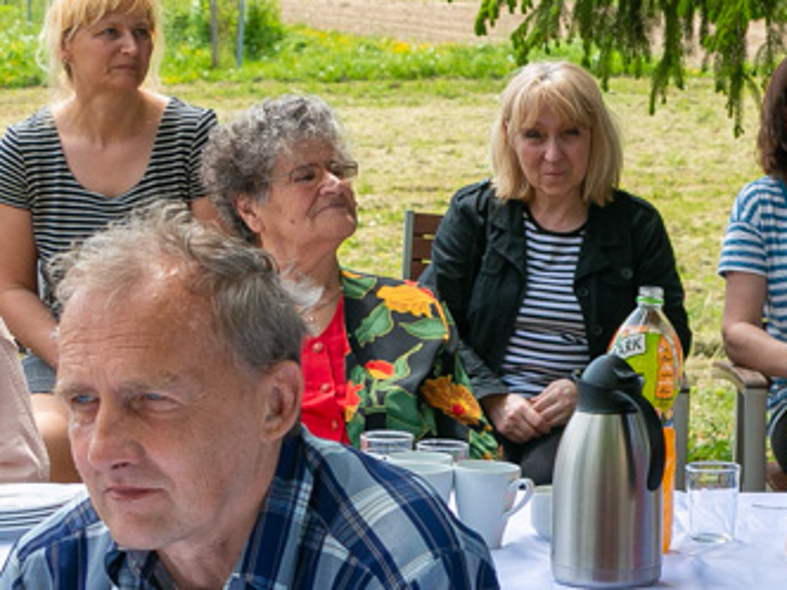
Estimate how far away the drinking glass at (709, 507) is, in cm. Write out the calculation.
Opposite edges: (712, 460), (712, 543)
Physical size ~ 14.0 cm
Size in the image = 543 - 460 = 83 px
Focal length ~ 1780 px
Distance from the camera = focal length * physical size / size in the image = 1780 * 14.0 / 83 = 300.2 cm
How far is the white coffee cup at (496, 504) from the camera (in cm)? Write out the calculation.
Opposite edges: (493, 460), (493, 550)
Physical size ~ 14.6 cm
Size in the image = 550 - 460 = 90 px
Distance from the camera = focal length * physical size / size in the image = 1780 * 14.6 / 90 = 288.8 cm
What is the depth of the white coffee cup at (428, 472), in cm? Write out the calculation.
Opposite edges: (385, 456), (450, 503)
Physical size ~ 13.4 cm
Size in the image = sqrt((450 - 385)**2 + (503 - 456)**2) = 80 px
Distance from the camera = focal length * physical size / size in the image = 1780 * 13.4 / 80 = 298.1 cm
